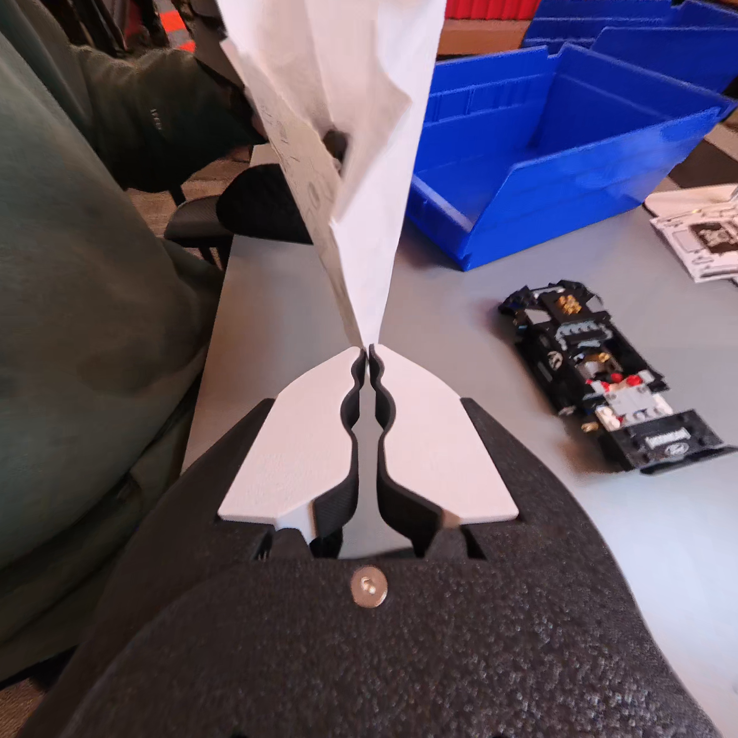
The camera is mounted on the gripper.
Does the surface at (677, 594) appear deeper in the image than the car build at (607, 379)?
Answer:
no
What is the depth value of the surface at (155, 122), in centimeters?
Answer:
31 centimeters
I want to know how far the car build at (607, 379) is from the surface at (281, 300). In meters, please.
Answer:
0.27 meters
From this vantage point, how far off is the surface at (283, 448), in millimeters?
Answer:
79 millimeters
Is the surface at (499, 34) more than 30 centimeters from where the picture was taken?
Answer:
yes
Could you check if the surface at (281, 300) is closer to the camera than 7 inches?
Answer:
no
